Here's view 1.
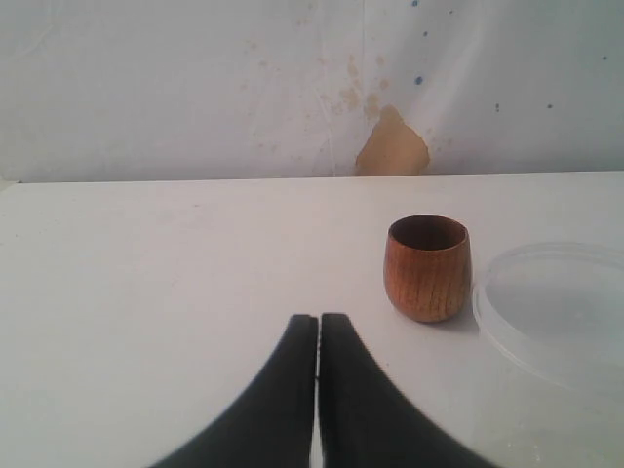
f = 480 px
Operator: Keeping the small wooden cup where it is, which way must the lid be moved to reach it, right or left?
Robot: Left.
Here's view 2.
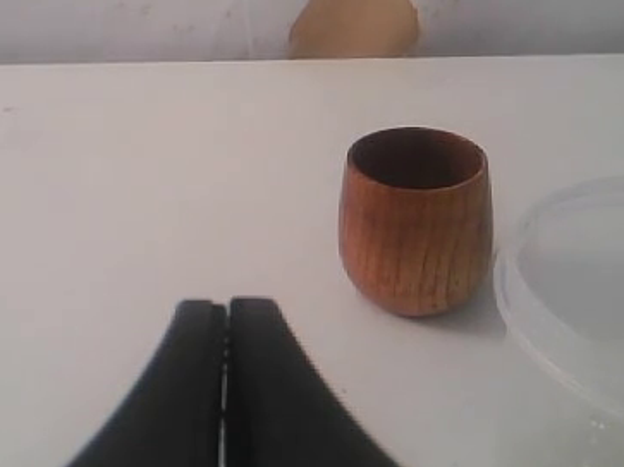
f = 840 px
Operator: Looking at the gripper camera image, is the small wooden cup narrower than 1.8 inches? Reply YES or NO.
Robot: NO.
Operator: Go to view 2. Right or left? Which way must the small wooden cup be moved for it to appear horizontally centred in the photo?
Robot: Left.
